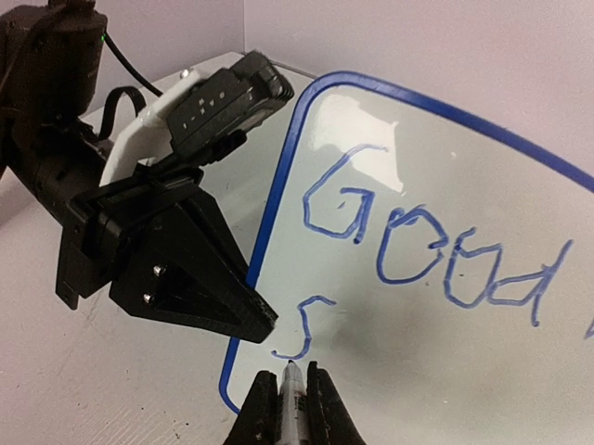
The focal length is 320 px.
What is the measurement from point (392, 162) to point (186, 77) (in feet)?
0.293

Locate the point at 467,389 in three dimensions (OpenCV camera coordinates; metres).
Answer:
(0.084, 0.079, 0.121)

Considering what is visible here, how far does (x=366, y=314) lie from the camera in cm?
13.5

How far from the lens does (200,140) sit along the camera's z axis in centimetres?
12.4

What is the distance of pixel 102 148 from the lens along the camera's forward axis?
0.158 meters

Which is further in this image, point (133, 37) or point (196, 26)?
point (196, 26)

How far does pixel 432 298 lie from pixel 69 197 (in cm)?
18.3

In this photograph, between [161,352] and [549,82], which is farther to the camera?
[549,82]

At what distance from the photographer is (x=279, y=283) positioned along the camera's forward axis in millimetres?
148

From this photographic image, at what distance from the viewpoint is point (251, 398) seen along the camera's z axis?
73mm

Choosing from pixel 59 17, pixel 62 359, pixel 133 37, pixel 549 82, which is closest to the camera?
pixel 59 17

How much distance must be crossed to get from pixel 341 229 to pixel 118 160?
0.348ft

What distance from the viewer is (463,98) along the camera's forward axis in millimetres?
442

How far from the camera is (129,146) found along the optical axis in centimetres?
13.2

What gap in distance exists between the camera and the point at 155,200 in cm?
14.3

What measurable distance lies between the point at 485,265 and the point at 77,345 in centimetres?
30.5

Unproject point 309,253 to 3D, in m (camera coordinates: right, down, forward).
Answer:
(0.008, 0.013, 0.139)

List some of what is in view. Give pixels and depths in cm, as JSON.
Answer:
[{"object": "single curled letter", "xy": [305, 328], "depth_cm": 14.8}, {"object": "marker", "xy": [291, 385], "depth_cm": 8.8}]
